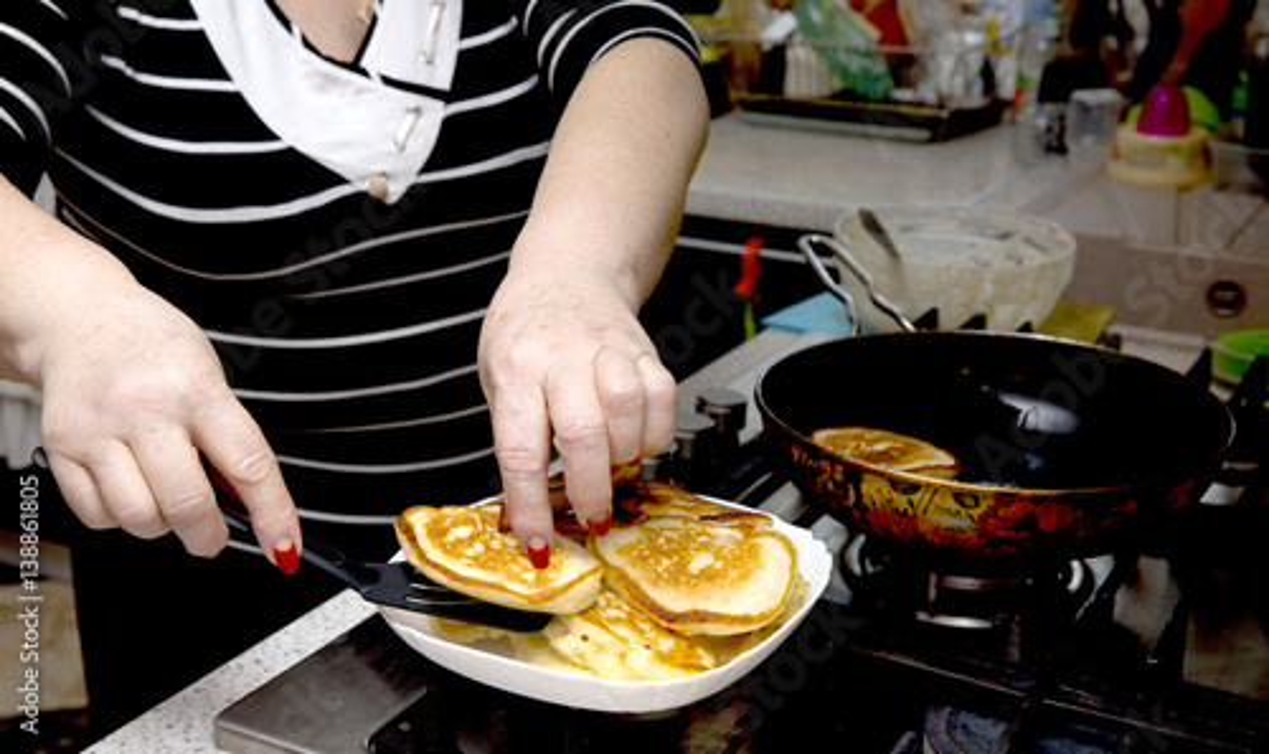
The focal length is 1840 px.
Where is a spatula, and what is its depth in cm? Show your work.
Position in the image: (402, 585)
Opposite edges: (224, 519), (536, 630)
Apparent size = √((536 - 224)² + (630 - 519)²) = 331 px
Physical size ≈ 16.7 cm
Depth = focal length · physical size / apparent size = 1840 · 16.7 / 331 = 92.8 cm
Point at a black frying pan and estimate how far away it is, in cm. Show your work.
Position in the image: (1001, 430)
Opposite edges: (757, 404), (1219, 460)
Apparent size = √((1219 - 757)² + (460 - 404)²) = 465 px
Physical size ≈ 30.1 cm
Depth = focal length · physical size / apparent size = 1840 · 30.1 / 465 = 119.1 cm
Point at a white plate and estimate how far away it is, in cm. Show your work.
Position in the image: (610, 691)
Opposite edges: (417, 651), (813, 605)
Apparent size = √((813 - 417)² + (651 - 605)²) = 399 px
Physical size ≈ 19.0 cm
Depth = focal length · physical size / apparent size = 1840 · 19.0 / 399 = 87.6 cm
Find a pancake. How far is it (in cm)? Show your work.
Position in the image: (615, 646)
Opposite edges: (513, 638), (716, 658)
Apparent size = √((716 - 513)² + (658 - 638)²) = 204 px
Physical size ≈ 10.1 cm
Depth = focal length · physical size / apparent size = 1840 · 10.1 / 204 = 91.1 cm
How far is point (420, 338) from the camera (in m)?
1.291
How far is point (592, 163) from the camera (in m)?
1.050
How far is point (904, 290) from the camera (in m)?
1.510
